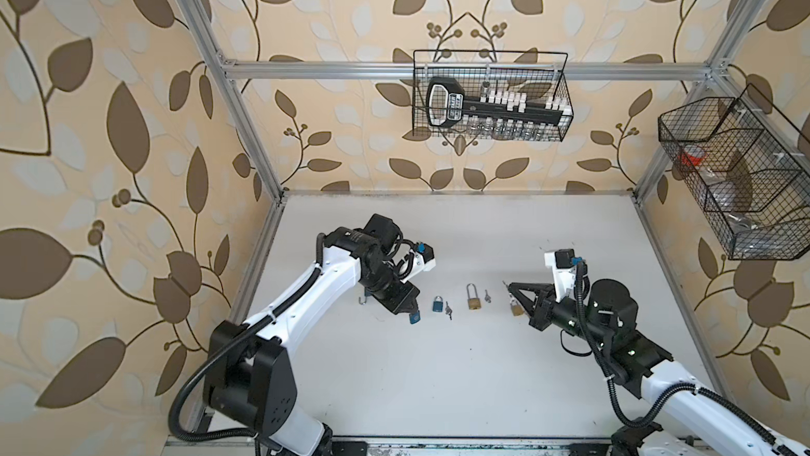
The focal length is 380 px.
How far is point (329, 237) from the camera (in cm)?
60.5
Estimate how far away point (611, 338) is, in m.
0.601
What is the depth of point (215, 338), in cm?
44.6
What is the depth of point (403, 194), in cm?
124.5
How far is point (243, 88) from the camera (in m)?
0.998
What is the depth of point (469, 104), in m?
0.859
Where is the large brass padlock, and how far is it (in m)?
(474, 303), 0.973 m
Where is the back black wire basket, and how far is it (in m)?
(526, 96), 0.830 m
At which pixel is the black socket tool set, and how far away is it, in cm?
(495, 114), 85.4 cm
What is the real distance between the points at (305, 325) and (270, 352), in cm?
7.2
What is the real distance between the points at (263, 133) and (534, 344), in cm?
93.2
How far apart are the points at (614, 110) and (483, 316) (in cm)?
65.8
